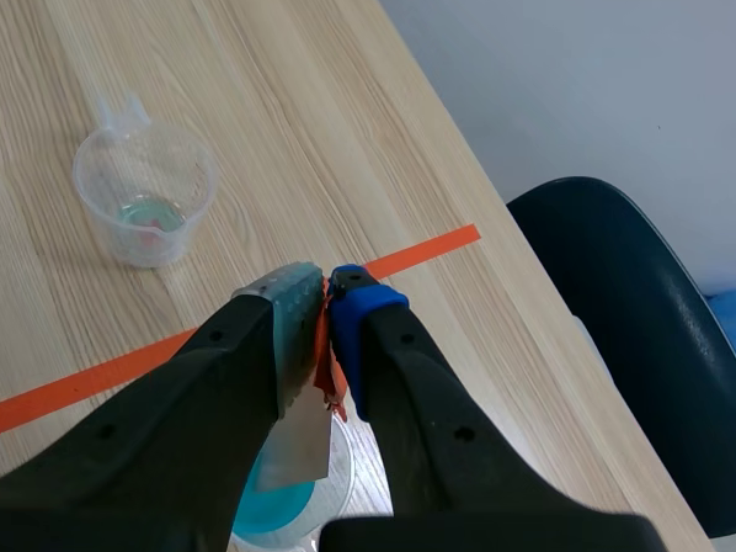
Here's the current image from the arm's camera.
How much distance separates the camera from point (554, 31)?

89.7cm.

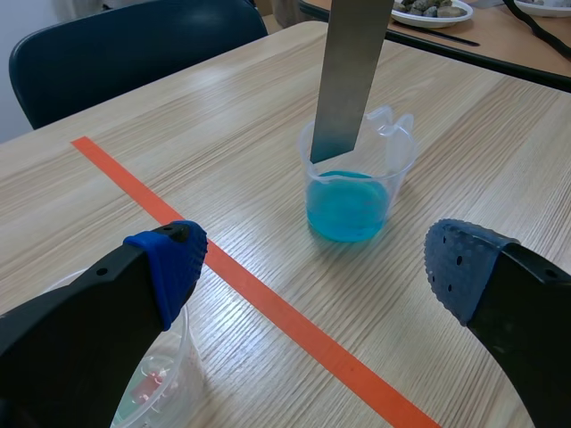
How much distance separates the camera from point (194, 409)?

22.2cm.

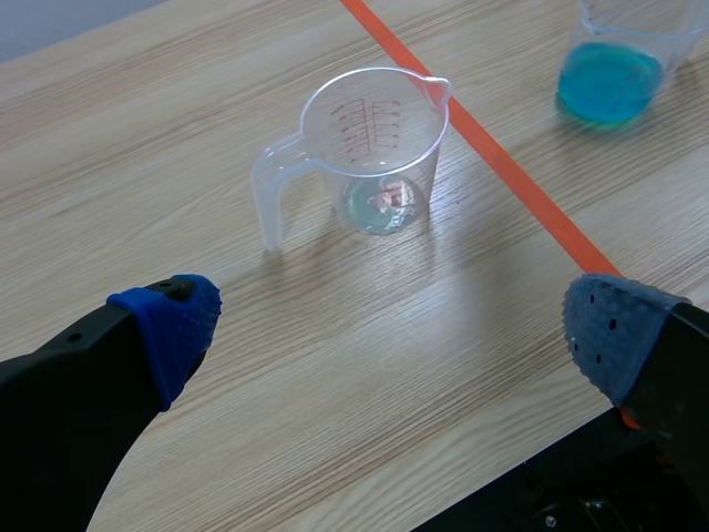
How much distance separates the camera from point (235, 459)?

26.8cm.

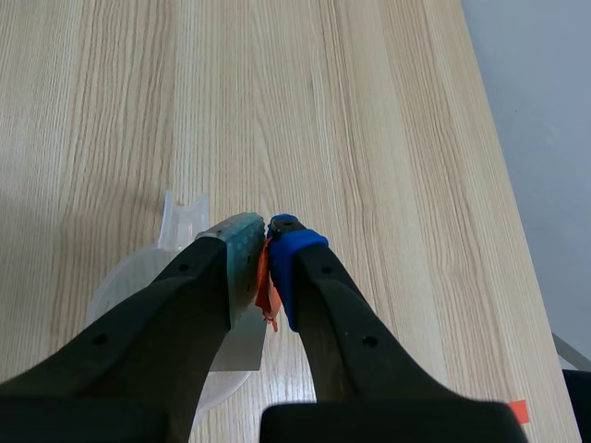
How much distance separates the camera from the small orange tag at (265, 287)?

12.5cm.

